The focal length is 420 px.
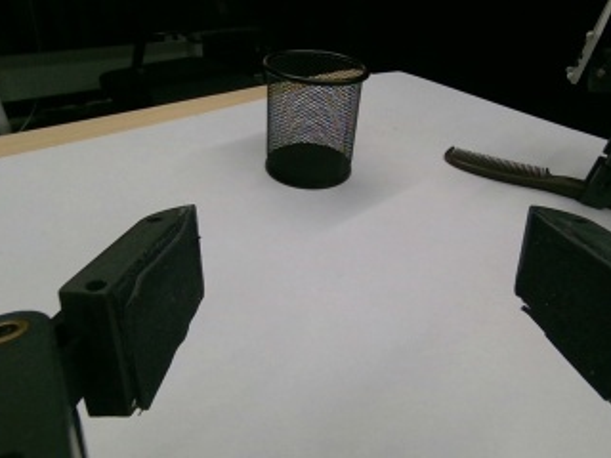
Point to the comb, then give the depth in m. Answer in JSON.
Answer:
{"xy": [541, 176], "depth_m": 0.397}

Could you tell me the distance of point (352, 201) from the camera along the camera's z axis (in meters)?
0.363

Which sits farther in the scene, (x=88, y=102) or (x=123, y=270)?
(x=88, y=102)

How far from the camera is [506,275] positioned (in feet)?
0.967

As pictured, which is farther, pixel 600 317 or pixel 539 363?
pixel 539 363

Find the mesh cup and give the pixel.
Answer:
(312, 117)

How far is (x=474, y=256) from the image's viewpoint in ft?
1.018

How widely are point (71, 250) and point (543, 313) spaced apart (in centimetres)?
29.2

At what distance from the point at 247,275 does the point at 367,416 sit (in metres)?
0.121

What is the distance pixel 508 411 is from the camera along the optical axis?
8.22 inches

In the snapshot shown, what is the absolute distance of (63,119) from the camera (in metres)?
1.829

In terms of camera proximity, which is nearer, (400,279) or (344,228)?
(400,279)

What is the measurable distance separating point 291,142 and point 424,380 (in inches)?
8.61

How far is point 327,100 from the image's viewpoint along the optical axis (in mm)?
328

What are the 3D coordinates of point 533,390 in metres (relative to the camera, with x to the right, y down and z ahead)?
(0.126, 0.089, 0.219)

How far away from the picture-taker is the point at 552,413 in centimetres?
20.9

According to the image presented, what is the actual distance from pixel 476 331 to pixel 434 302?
3.2 cm

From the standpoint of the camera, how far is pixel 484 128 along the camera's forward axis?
528mm

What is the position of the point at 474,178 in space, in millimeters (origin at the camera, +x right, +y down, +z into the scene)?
(173, -52, 413)
